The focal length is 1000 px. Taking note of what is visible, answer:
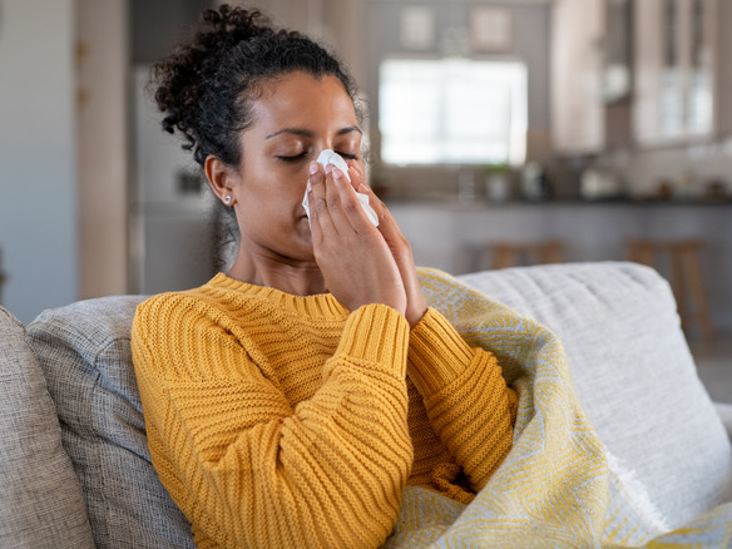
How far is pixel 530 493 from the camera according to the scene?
42.2 inches

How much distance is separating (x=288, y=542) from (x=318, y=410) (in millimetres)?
135

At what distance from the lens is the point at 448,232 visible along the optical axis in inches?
255

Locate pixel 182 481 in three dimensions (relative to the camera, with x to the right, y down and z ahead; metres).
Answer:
(-0.20, 0.23, 1.10)

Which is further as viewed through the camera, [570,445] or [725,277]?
[725,277]

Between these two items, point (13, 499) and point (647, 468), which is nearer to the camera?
point (13, 499)

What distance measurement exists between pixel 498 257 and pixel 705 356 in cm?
142

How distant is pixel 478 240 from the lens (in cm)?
653

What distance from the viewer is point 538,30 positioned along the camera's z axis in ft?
30.8

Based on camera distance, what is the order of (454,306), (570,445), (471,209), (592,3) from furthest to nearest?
(592,3)
(471,209)
(454,306)
(570,445)

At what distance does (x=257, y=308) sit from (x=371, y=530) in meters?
0.34

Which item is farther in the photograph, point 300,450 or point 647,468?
point 647,468

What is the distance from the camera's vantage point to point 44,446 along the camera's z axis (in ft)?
3.52

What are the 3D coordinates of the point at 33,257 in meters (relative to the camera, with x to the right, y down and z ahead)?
(-1.67, -0.08, 5.01)

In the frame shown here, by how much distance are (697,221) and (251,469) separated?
6138 millimetres

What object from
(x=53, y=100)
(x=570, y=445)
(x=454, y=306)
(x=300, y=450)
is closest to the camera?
(x=300, y=450)

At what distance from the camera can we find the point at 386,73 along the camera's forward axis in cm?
938

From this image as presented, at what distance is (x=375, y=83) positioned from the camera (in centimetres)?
931

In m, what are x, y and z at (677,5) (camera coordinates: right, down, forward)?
(2.14, -1.84, 6.79)

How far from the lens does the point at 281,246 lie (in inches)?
50.8

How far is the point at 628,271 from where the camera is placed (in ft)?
6.00

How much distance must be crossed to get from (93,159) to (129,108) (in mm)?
484

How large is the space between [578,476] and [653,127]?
648cm
